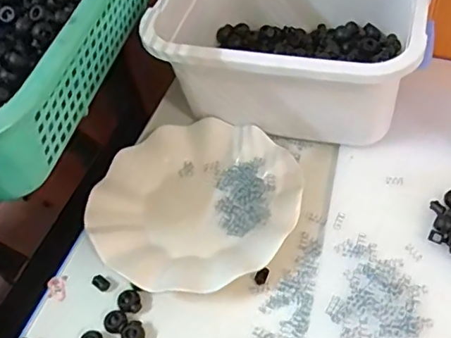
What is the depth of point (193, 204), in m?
0.445
